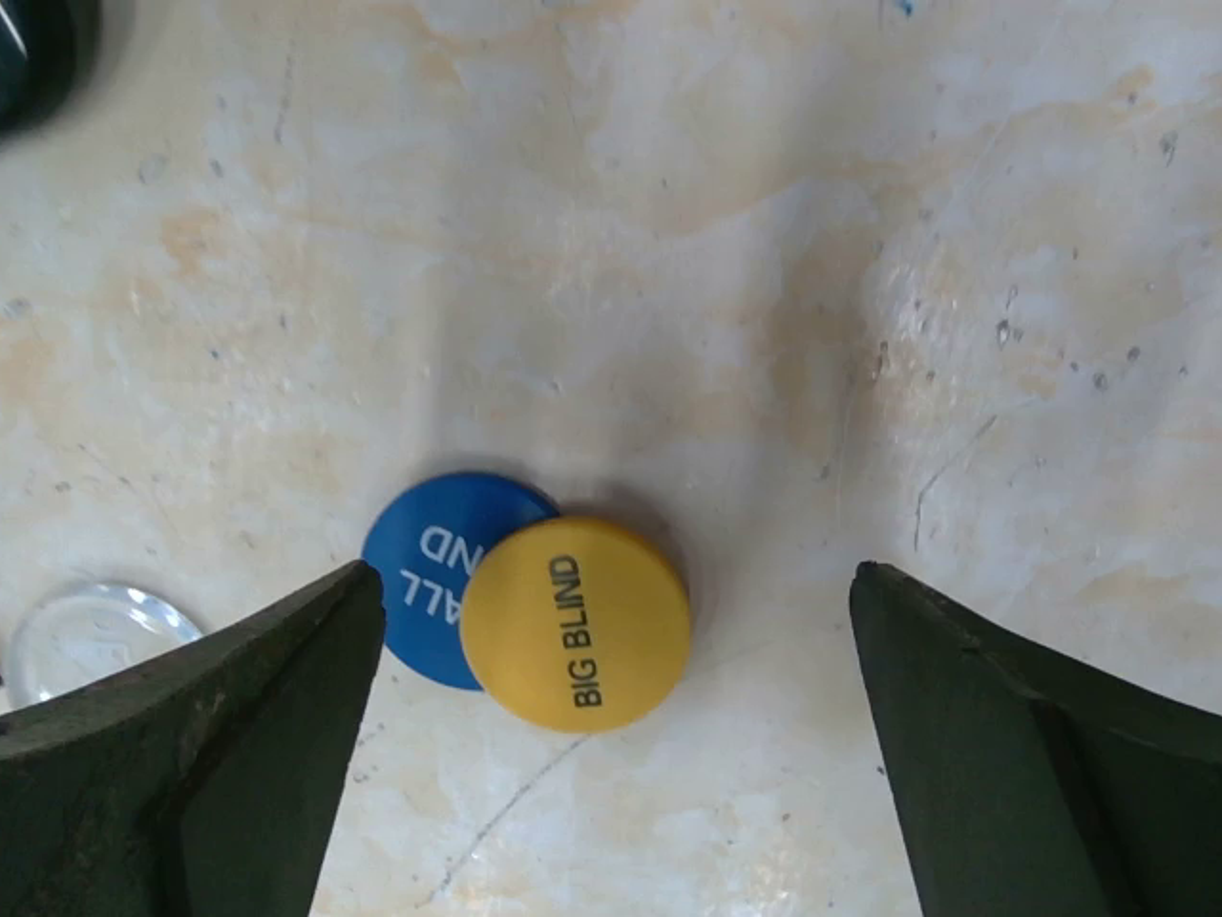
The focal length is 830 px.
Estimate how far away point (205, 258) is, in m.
0.162
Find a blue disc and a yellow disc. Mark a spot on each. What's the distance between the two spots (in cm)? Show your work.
Blue disc: pixel (461, 511), depth: about 16.9 cm
Yellow disc: pixel (573, 625), depth: about 17.0 cm
Gap in the image plane: about 3.3 cm
Depth gap = 17.0 - 16.9 = 0.1 cm
Total distance = sqrt(gap in the image plane^2 + depth gap^2) = sqrt(3.3^2 + 0.1^2) = 3.3 cm
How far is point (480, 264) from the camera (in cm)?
15.9
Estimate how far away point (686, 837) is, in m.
0.191
